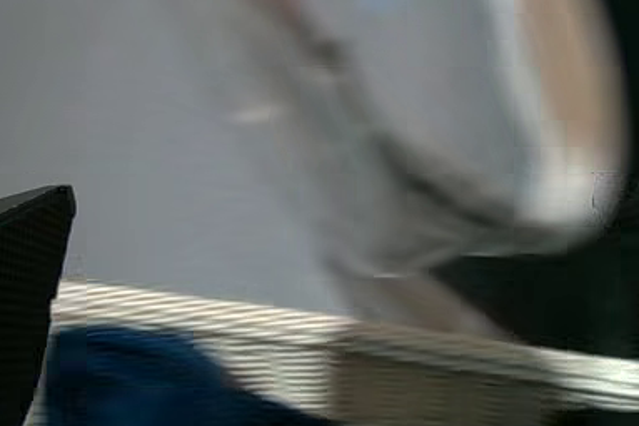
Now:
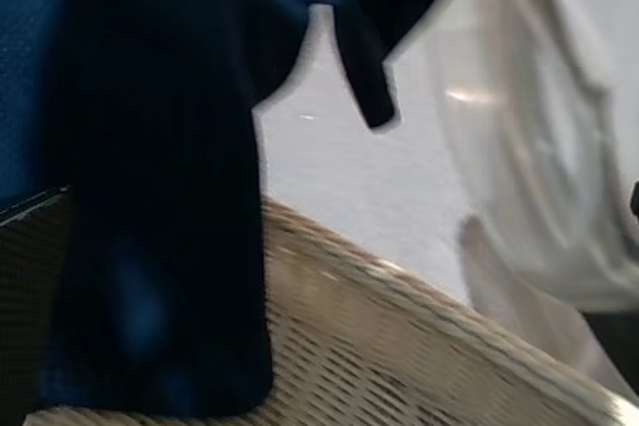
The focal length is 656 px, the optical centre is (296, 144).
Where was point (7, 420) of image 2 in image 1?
on the gripper
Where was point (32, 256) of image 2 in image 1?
on the gripper
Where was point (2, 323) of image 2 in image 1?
on the gripper
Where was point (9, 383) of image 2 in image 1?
on the gripper
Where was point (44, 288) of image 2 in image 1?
on the gripper
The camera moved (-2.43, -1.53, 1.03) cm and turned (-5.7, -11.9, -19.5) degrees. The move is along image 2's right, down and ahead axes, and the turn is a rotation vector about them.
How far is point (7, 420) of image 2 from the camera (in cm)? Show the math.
Same point in image 1: it moves with the camera, so can't triangulate
Depth ~ 8.0 cm
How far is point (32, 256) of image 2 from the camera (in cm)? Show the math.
Same point in image 1: it moves with the camera, so can't triangulate
Depth ~ 8.8 cm
